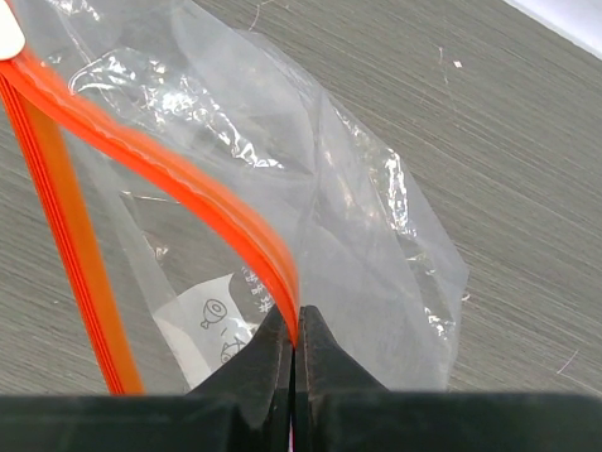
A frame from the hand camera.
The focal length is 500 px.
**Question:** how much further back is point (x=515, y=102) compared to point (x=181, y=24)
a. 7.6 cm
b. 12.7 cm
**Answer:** a

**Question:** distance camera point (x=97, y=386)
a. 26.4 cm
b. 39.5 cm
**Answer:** a

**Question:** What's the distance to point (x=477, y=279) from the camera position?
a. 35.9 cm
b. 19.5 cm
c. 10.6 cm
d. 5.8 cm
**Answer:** a

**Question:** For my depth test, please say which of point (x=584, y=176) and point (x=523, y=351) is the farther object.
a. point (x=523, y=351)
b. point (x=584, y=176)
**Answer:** b

